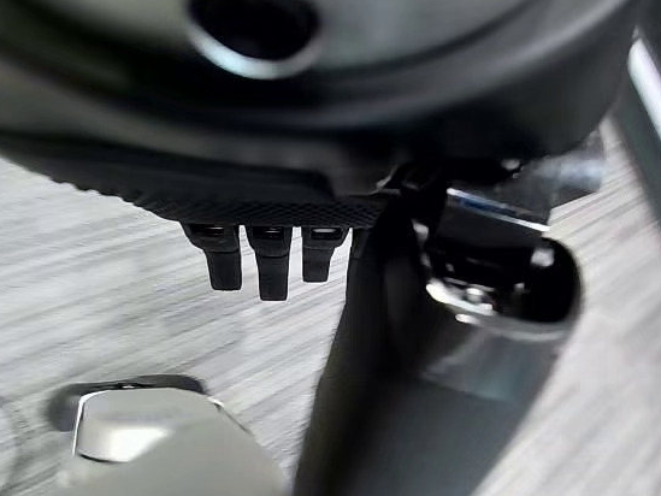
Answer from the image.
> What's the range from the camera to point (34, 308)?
Roughly 50.4 cm from the viewpoint.
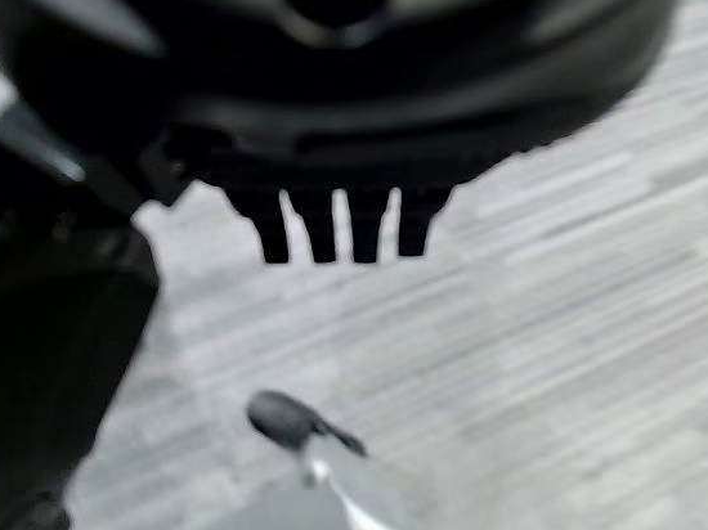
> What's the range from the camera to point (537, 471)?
Roughly 61.4 cm from the viewpoint.
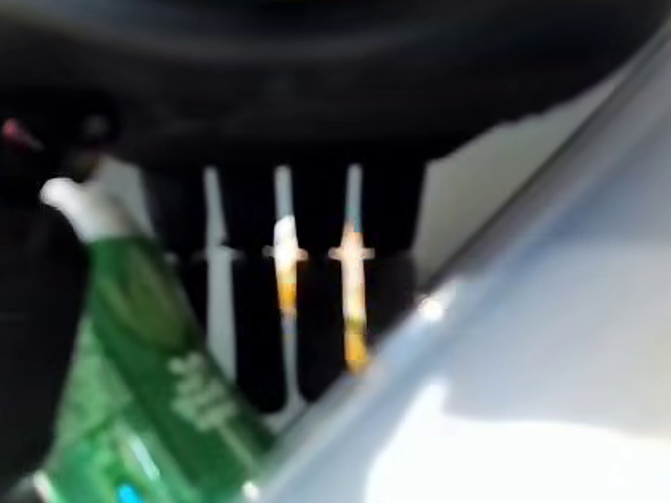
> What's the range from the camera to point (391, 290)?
Roughly 9.7 cm from the viewpoint.
